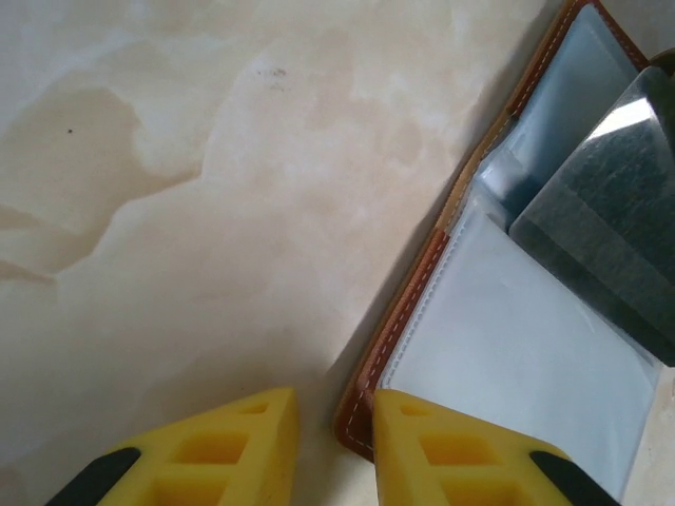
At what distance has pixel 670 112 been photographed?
110mm

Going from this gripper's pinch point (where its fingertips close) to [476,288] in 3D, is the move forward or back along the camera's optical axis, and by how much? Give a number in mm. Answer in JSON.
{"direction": "forward", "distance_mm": 21}

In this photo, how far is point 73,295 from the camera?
3.08 inches

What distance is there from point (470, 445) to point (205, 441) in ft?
0.149

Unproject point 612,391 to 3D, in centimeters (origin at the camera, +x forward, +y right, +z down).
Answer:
(14.0, 9.6, 4.6)

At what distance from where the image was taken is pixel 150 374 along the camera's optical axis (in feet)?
0.273

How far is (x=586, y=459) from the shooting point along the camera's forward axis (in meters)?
0.134

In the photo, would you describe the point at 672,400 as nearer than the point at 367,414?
No

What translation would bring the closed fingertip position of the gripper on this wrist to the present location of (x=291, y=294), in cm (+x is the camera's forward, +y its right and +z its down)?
(0.2, -1.0, -2.5)

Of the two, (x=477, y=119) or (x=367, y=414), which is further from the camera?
(x=477, y=119)

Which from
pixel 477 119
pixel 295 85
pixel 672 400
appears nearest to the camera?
pixel 295 85

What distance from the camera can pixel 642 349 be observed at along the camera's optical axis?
0.145m

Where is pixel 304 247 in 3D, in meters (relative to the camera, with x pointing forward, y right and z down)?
(0.098, -0.006, -0.002)

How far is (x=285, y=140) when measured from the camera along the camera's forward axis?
0.318ft

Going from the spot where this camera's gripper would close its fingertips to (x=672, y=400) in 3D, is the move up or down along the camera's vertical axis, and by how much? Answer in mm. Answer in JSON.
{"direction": "down", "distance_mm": 21}

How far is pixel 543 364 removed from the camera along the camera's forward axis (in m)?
0.125

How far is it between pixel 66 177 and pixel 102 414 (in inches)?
1.82

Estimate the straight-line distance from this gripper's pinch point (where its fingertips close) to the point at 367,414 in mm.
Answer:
10

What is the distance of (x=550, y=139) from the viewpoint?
0.129 m

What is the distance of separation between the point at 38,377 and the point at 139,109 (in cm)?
5.5

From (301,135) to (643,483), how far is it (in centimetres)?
17.1

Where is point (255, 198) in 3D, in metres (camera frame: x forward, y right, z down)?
(0.093, -0.017, -0.013)

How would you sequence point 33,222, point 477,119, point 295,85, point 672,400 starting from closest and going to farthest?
point 33,222 < point 295,85 < point 477,119 < point 672,400

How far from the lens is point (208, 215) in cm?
8.9

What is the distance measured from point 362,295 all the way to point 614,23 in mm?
136

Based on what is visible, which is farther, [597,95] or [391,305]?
[597,95]

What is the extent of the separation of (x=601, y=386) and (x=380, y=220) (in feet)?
0.326
